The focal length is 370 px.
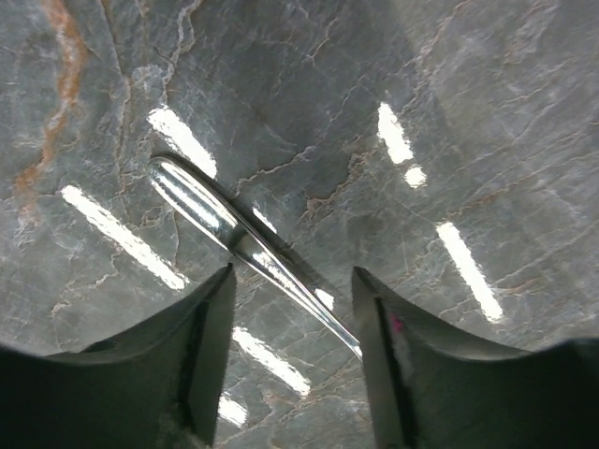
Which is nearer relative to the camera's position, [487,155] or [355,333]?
[487,155]

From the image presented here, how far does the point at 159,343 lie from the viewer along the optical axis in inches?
2.97

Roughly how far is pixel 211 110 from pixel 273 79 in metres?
0.02

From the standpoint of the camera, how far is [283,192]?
137 millimetres

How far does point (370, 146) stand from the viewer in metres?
0.13

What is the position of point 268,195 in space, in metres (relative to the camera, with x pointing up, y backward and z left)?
(0.011, -0.137, 0.011)

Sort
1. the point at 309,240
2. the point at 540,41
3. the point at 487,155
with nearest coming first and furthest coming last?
the point at 540,41 → the point at 487,155 → the point at 309,240

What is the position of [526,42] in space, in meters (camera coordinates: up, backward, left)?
(0.055, -0.108, -0.068)

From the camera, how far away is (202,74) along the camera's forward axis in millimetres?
113

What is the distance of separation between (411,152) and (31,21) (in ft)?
0.40

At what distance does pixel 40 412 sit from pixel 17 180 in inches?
4.92

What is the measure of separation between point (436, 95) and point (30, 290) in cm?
18.7

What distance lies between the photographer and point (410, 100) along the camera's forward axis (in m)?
0.12

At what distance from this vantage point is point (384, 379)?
0.09 m

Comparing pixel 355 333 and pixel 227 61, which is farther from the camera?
pixel 355 333

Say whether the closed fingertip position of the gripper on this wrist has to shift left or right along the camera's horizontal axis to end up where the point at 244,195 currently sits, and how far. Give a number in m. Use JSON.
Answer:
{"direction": "left", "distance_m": 0.018}

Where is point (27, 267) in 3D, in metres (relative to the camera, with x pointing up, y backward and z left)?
(-0.019, -0.157, 0.118)

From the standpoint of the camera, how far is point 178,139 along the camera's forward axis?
0.12 m

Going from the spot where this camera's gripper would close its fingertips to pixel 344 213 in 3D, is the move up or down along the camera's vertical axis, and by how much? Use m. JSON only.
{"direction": "up", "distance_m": 0.025}

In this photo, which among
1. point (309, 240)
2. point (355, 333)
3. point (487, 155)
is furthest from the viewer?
point (355, 333)

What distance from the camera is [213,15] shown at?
0.10 meters

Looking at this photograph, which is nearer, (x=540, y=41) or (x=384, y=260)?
(x=540, y=41)

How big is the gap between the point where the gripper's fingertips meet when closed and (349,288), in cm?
3.1

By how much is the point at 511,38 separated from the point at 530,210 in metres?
0.07

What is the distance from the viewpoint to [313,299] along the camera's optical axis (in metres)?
0.17

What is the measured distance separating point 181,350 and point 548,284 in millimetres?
163

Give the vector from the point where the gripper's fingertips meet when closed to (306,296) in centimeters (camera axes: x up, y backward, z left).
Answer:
(-1.2, -1.6, -0.6)
